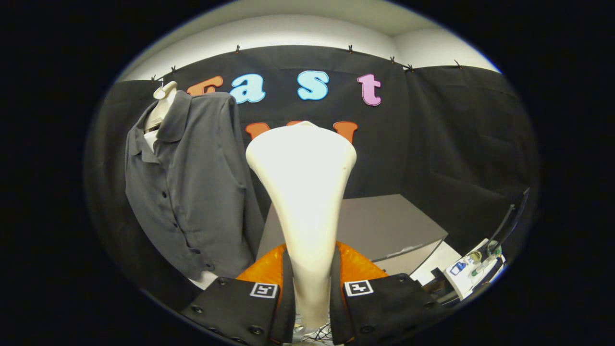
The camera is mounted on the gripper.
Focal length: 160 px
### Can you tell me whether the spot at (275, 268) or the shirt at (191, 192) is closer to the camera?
The spot at (275, 268).

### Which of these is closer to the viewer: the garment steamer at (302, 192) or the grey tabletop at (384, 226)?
The garment steamer.

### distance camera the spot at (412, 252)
0.311 m.

